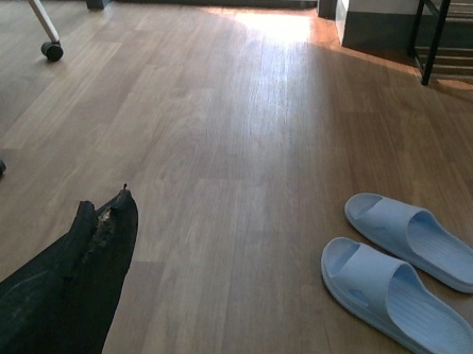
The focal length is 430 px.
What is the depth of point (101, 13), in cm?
155.1
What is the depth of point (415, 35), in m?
1.279
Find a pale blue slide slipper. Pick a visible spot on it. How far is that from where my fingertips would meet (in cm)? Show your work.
Where the fingertips would meet: at (304, 206), depth: about 10.2 cm
Pale blue slide slipper: at (375, 285), depth: about 58.7 cm
Ahead = object depth - fingertip depth = 58.7 - 10.2 = 48.5 cm
Right of the fingertips: about 14.1 cm
Down from the fingertips: about 21.3 cm
Straight-line distance = sqrt(ahead^2 + right^2 + down^2) = sqrt(48.5^2 + 14.1^2 + 21.3^2) = 54.8 cm
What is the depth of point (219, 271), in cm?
65.8
